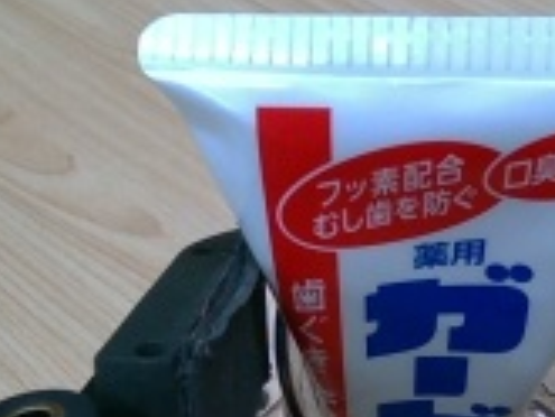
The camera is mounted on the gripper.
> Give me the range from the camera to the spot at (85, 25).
345 millimetres
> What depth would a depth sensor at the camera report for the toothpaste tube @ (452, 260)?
66 millimetres
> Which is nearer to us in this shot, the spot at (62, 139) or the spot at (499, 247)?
the spot at (499, 247)
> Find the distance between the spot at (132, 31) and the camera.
337 millimetres
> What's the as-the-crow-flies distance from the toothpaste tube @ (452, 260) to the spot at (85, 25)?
307 millimetres
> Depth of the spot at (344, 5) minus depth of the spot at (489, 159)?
268 millimetres
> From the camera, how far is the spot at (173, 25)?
74 millimetres
